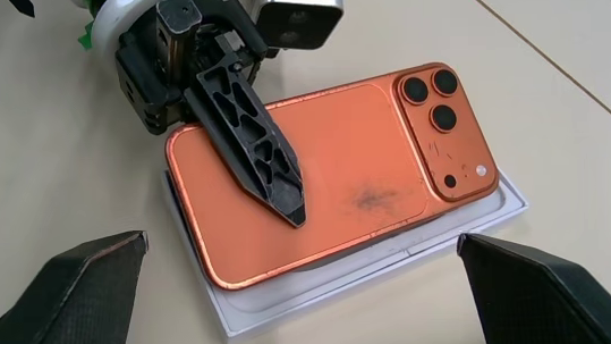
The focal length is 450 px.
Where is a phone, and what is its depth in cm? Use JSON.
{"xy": [392, 150], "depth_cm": 22.6}
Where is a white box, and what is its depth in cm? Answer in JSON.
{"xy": [251, 310], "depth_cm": 22.1}
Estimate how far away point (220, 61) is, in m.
0.190
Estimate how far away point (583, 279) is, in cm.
6.9
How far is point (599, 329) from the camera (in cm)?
6.1
